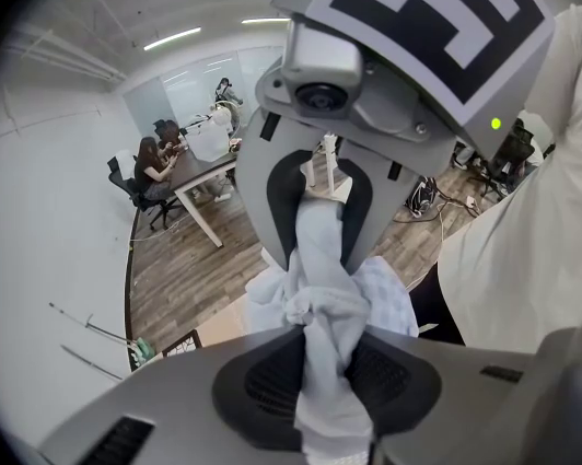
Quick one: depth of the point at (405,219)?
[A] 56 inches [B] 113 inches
A
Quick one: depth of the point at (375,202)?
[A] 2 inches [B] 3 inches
B
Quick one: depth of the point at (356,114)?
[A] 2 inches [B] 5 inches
A
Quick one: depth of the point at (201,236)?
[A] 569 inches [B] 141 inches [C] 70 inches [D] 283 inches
C
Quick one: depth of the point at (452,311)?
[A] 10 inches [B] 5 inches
A
